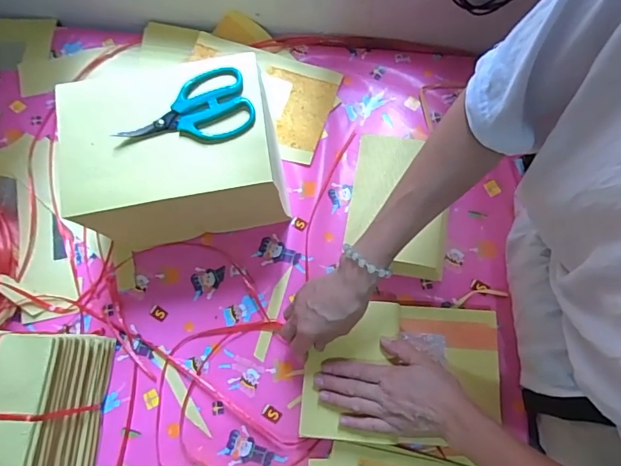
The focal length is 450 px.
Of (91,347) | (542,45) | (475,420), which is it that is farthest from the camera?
(91,347)

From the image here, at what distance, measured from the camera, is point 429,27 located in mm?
654

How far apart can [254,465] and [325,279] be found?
248mm

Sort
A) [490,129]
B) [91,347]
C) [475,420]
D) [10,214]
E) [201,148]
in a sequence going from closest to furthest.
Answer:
[490,129]
[475,420]
[201,148]
[91,347]
[10,214]

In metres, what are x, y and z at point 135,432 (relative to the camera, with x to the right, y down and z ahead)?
(-0.217, 0.247, 0.566)

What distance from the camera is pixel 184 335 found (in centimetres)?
59.7

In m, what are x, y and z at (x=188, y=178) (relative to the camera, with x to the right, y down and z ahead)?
(-0.131, -0.059, 0.488)

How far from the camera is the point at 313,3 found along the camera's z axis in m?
0.65

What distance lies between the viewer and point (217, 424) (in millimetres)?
562

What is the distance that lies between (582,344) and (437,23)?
0.49 metres

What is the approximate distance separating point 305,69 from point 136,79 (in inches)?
10.64

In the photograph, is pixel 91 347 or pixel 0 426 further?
pixel 91 347

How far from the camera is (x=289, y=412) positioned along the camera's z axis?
562 millimetres

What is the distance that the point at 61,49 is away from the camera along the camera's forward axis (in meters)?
0.73

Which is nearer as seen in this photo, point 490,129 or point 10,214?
point 490,129

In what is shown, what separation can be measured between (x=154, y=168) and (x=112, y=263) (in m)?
0.20

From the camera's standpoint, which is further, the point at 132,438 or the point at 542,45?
the point at 132,438

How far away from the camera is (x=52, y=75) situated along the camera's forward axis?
0.72m

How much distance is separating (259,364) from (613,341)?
402mm

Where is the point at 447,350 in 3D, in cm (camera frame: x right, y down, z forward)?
(16.8, 14.4, 55.3)

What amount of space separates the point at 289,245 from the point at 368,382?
21.2cm

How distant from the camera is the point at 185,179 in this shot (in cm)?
48.8

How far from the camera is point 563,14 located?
28.5 centimetres
